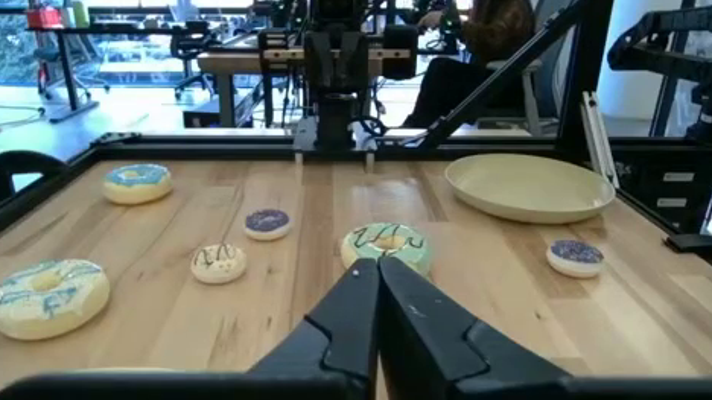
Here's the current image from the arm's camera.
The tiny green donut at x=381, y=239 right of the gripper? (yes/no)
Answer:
Yes.
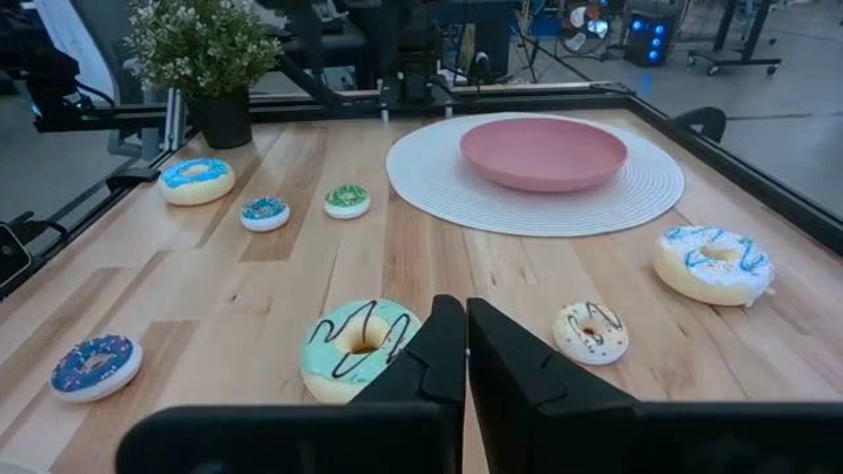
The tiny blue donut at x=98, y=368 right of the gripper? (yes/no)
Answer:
No.
